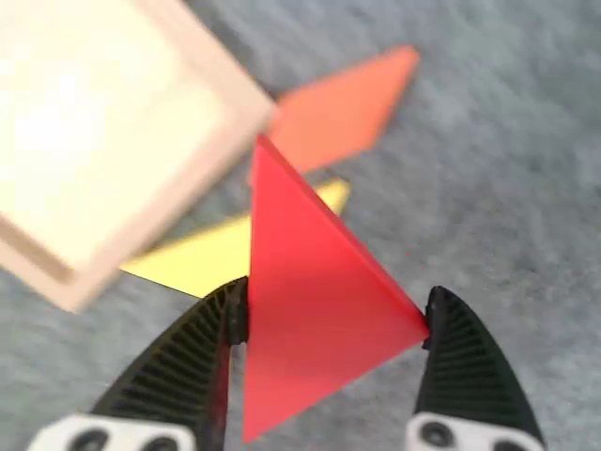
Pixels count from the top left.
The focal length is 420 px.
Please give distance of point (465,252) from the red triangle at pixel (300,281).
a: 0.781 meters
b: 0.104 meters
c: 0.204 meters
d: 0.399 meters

b

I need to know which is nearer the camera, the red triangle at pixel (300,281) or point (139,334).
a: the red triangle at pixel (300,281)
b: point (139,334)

a

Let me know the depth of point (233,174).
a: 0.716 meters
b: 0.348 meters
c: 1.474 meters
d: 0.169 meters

d

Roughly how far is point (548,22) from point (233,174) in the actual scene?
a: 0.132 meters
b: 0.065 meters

a

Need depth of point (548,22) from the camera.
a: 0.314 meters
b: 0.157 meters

b

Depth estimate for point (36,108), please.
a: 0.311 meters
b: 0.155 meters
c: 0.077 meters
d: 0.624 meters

b

